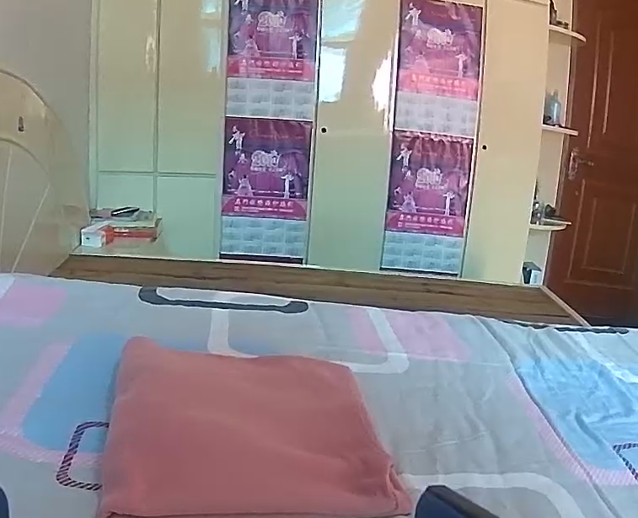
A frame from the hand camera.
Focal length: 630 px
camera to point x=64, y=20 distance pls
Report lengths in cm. 221.8cm.
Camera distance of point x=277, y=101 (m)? 2.792m.
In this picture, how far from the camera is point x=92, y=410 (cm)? 58.8cm.
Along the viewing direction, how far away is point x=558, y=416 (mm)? 686mm.
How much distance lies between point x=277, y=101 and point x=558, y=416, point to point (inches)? 91.9in.
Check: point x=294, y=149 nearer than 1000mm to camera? No.
